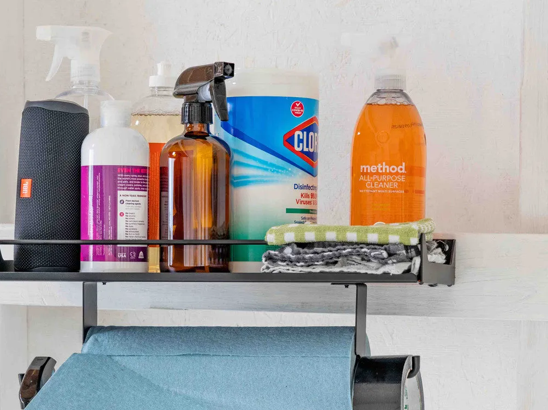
(1) Tell me how far into the scene the point at <410, 123> sits, measured from the camera. In metres, please.
Solution: ~1.3 m
(2) Can you tell how far the green and white checkered cloth @ <351, 233> is from the camera? In metres, please.
Solution: ~1.2 m
(3) Check: the amber glass spray bottle @ <198, 175> nearer than 0.9 m to camera?
Solution: no
(4) What's the depth of the gray folded cloth @ <350, 258> in this frame? In metres, please.
Solution: ~1.2 m
(5) need distance the amber glass spray bottle @ <198, 175> to the green and white checkered cloth @ <351, 233>
In metres, please.
Solution: ~0.2 m
(6) Need depth of the clorox disinfecting wipes canister from the camera. In metres, please.
Solution: ~1.3 m
